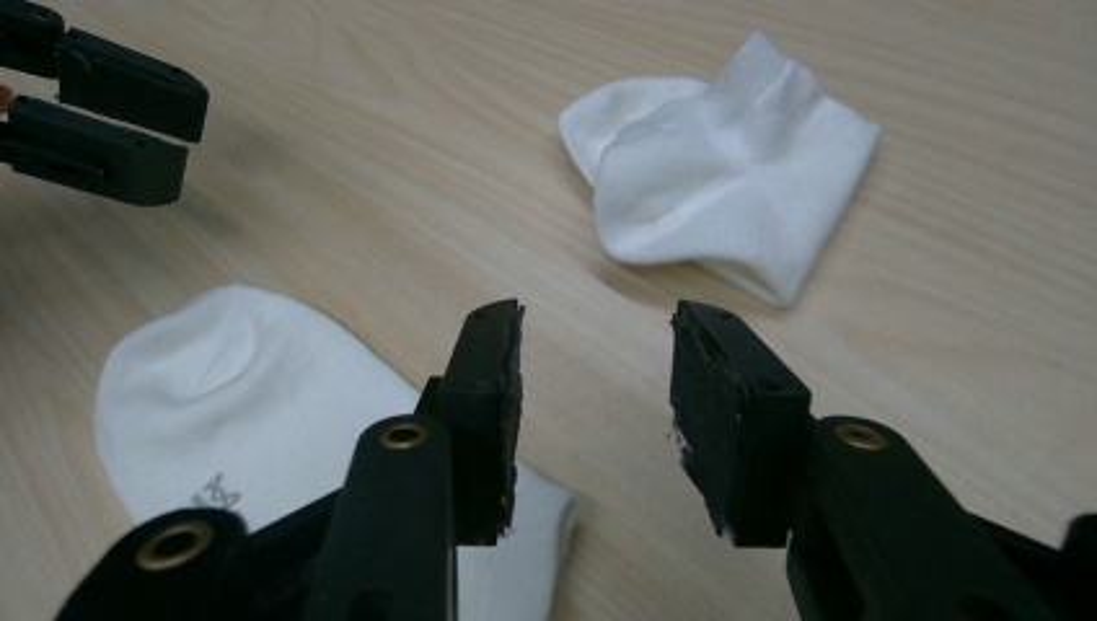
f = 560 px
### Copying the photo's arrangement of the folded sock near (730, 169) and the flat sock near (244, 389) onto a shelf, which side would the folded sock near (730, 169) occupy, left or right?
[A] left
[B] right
[B] right

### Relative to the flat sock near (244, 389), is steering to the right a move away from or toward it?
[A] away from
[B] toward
[A] away from

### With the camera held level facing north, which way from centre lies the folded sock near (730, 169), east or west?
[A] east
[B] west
[A] east

